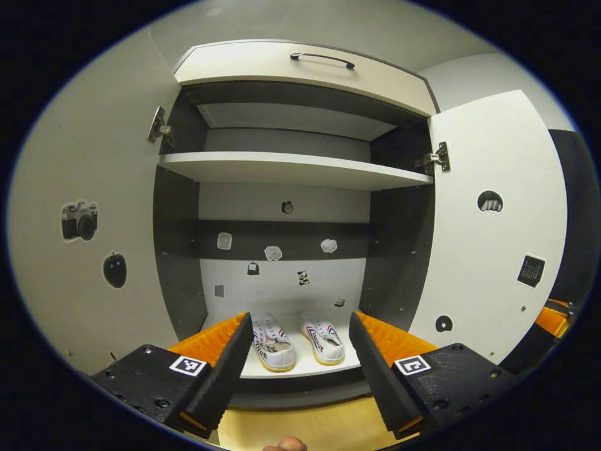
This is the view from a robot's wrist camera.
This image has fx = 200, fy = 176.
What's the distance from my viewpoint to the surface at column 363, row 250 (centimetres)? 54.5 cm
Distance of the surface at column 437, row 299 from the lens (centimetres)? 27.7 cm
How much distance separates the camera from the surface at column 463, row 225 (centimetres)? 24.3 cm
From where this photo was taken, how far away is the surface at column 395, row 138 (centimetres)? 39.9 cm
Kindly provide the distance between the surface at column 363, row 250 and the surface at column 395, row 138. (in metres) 0.353 m
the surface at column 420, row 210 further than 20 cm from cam yes
